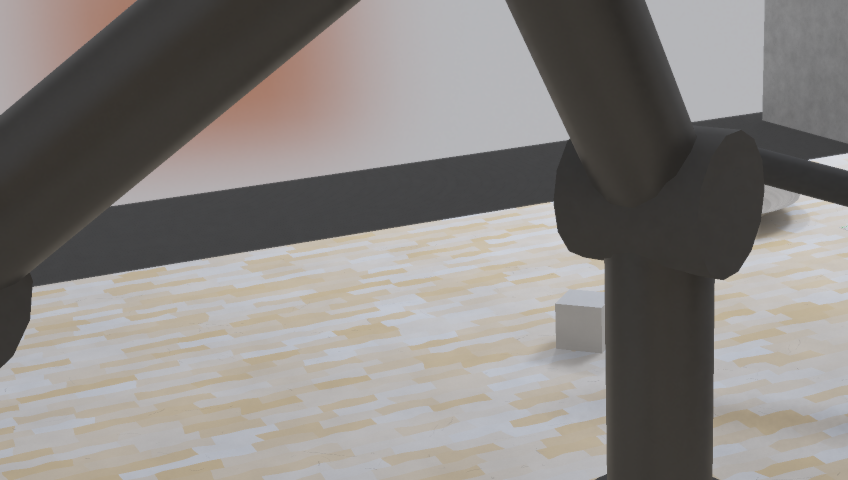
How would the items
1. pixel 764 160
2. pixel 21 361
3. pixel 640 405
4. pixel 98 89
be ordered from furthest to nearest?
pixel 21 361, pixel 764 160, pixel 640 405, pixel 98 89

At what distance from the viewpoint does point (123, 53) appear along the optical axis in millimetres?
448

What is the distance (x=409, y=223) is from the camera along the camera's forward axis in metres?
4.754

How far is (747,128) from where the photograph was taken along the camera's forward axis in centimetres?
601.9

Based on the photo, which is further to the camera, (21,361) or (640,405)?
(21,361)

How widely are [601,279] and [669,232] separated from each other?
20.20 inches

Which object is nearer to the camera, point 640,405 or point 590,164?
point 590,164

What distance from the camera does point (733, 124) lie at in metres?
6.117

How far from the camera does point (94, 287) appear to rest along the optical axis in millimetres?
1108

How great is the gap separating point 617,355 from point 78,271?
156.53 inches

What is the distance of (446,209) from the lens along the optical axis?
4.915 m

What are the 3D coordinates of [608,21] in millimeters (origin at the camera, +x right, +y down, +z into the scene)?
(67, -80, 494)

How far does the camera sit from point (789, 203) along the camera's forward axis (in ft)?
3.865

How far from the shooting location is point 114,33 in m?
0.453

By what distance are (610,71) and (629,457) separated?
0.186 m

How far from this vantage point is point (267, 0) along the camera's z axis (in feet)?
1.454

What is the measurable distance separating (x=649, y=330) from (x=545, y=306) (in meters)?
0.428

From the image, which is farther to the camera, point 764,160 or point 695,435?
point 764,160

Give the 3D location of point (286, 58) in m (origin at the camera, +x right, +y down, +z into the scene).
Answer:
(-0.047, -0.062, 0.465)

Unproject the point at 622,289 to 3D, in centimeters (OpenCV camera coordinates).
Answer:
(8.5, 2.1, 58.3)

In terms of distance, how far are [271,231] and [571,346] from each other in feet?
12.719

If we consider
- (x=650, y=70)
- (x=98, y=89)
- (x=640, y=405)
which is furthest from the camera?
(x=640, y=405)

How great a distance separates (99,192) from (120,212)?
475.7cm
